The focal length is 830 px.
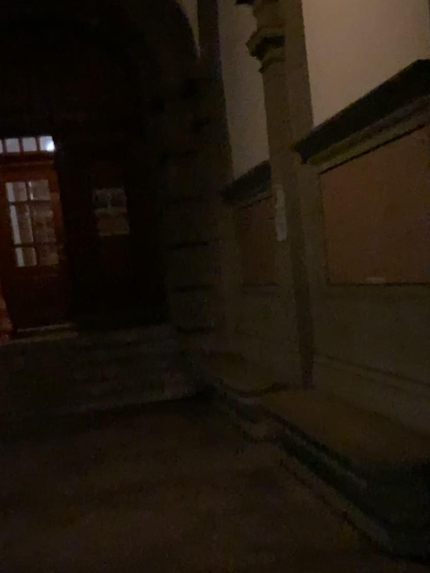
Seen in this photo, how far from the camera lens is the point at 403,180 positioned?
441cm

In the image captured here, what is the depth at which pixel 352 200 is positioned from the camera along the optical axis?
193 inches

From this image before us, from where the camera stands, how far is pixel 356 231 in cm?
492

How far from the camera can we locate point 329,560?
3823mm
